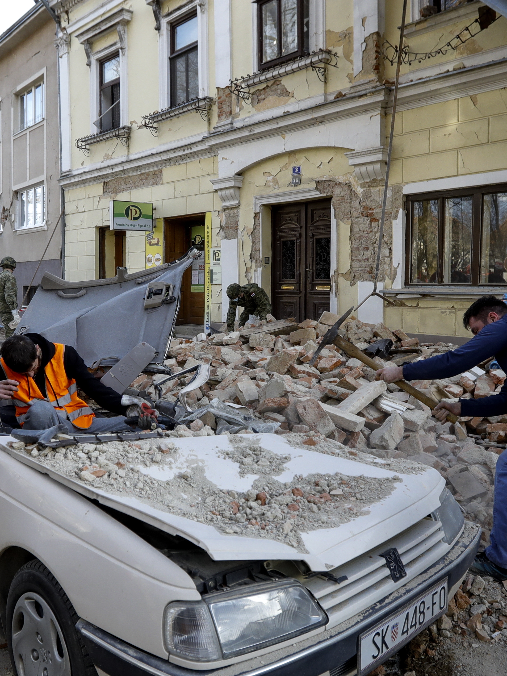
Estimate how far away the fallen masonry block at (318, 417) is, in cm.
387.5
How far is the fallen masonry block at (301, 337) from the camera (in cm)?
716.8
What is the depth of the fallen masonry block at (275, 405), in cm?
417.2
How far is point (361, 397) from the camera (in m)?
4.426
